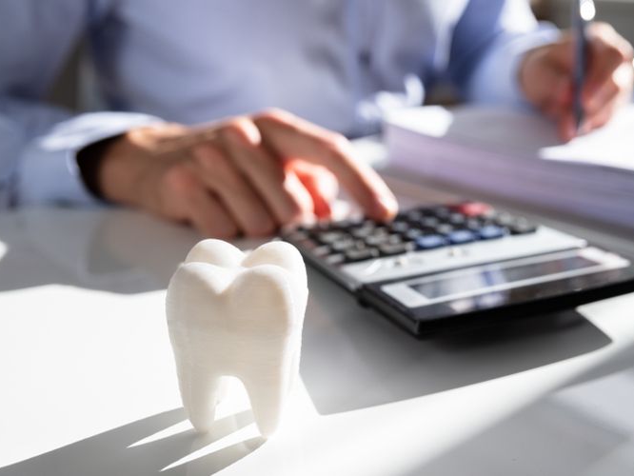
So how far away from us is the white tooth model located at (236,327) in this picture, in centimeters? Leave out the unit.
29.5
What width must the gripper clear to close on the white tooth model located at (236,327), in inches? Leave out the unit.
1.7
